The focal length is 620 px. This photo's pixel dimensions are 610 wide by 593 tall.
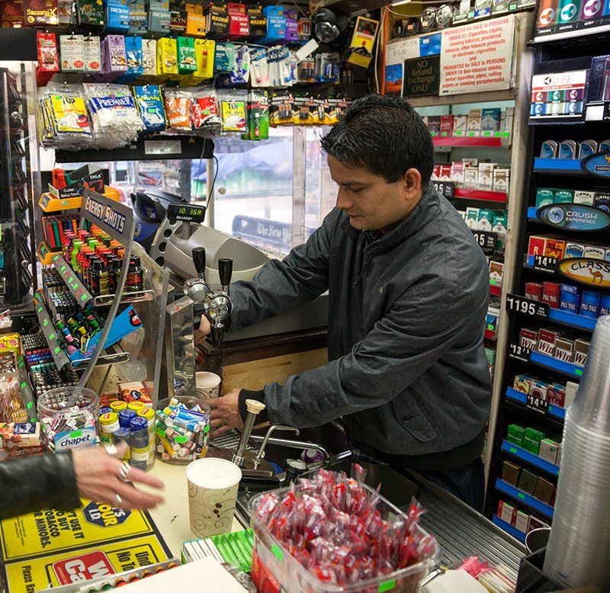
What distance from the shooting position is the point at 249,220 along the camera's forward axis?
4961mm

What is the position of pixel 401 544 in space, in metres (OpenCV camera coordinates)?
(0.15, 0.39, 0.98)

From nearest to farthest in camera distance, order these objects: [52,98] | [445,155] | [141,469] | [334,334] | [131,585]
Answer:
[131,585]
[141,469]
[334,334]
[52,98]
[445,155]

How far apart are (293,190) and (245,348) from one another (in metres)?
2.66

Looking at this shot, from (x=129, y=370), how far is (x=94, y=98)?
1654 millimetres

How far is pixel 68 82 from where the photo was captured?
3.32 meters

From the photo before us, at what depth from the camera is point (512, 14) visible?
3242 millimetres

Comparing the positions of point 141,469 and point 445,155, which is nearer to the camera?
point 141,469

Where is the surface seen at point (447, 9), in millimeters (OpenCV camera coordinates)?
(831, -1669, 3609)

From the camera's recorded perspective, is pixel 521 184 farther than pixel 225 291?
Yes

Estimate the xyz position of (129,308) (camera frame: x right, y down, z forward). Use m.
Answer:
(-0.55, 0.04, 1.94)

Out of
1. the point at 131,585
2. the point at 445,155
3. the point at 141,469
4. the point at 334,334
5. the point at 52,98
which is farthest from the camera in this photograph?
the point at 445,155

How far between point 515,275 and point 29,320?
2491 mm

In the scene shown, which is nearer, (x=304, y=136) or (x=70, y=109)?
(x=70, y=109)

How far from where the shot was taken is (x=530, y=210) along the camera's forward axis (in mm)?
3289

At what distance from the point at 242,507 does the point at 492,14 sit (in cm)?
295

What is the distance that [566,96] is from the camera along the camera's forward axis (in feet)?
9.87

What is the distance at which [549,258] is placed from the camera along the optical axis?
3225mm

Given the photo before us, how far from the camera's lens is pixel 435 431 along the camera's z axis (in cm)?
197

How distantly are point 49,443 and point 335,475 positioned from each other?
85 centimetres

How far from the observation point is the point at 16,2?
311 cm

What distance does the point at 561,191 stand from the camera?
315cm

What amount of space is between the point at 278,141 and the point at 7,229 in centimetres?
247
